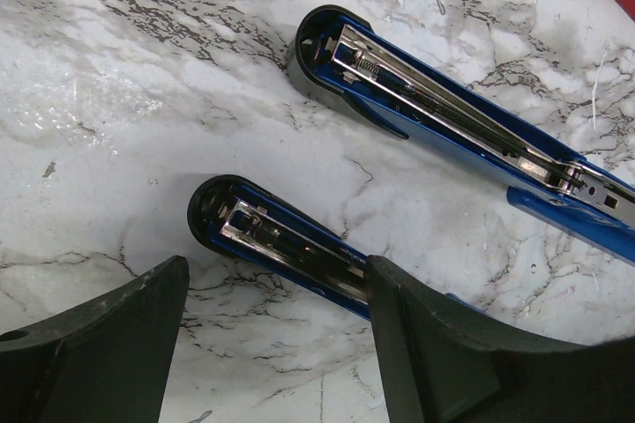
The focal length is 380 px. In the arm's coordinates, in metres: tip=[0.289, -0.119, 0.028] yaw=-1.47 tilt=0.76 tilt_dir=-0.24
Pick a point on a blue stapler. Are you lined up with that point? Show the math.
Blue stapler: at (351, 70)
Spot straight below the gripper: (277, 264)
Error right in the image ≈ 0.023 m
Error up in the image ≈ 0.070 m
Image right, in the arm's axes = (cos(yaw), sin(yaw)) = (cos(-1.47), sin(-1.47)) = (0.101, -0.995)
Image up, in the arm's axes = (-sin(yaw), cos(yaw)) = (0.995, 0.101)
Move = error right · image right + error up · image up = 0.023 · (0.101, -0.995) + 0.070 · (0.995, 0.101) = (0.072, -0.016) m
Target = tip + move = (0.289, -0.119) + (0.072, -0.016) = (0.361, -0.135) m
Distance to move = √(0.072² + (-0.016)²) = 0.074 m
Lined up (within 0.02 m)? 0.074 ≥ 0.02, so no
